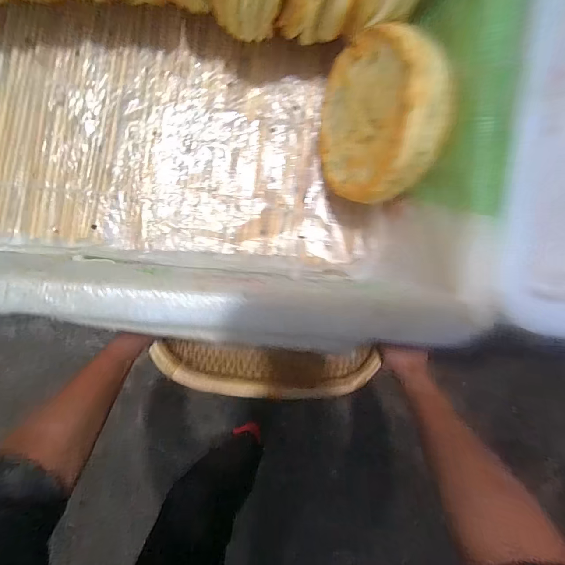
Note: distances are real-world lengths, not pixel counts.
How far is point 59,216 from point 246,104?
15.4 centimetres

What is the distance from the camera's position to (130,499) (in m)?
1.12

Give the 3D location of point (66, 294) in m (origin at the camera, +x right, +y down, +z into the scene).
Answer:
(-0.085, 0.004, 0.137)

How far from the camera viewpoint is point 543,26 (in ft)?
1.82

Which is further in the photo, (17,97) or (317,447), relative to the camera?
(317,447)

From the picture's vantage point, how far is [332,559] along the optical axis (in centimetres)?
124.0

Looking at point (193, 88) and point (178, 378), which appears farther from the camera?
point (178, 378)

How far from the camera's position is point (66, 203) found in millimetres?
234

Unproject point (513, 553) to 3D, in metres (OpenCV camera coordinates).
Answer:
(0.222, 0.256, 0.379)

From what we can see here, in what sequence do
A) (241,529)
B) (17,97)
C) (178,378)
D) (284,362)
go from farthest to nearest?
1. (241,529)
2. (284,362)
3. (178,378)
4. (17,97)

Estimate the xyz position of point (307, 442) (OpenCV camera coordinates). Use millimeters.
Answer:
(84, 544, 1309)

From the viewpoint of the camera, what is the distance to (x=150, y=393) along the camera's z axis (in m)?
1.12

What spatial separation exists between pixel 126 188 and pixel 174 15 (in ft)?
0.42

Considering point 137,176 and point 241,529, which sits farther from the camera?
point 241,529

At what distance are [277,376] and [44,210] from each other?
536mm

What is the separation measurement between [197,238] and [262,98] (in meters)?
0.11

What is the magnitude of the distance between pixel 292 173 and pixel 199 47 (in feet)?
0.37

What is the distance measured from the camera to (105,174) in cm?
23.7

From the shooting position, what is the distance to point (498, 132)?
152 millimetres

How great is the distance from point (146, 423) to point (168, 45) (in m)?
1.13

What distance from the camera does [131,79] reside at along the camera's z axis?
0.23m

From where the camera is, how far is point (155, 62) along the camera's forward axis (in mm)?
231

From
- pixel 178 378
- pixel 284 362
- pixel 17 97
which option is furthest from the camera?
pixel 284 362
